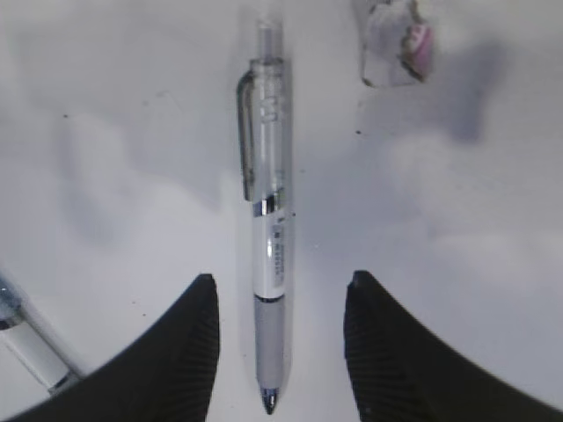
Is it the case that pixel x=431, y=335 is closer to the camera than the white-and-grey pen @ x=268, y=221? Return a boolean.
True
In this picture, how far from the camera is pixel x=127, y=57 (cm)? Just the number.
14.9
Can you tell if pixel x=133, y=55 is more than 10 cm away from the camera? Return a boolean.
True
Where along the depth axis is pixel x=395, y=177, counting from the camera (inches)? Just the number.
5.8
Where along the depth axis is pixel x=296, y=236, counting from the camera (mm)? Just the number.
159
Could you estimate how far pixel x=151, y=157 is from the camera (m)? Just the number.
0.159
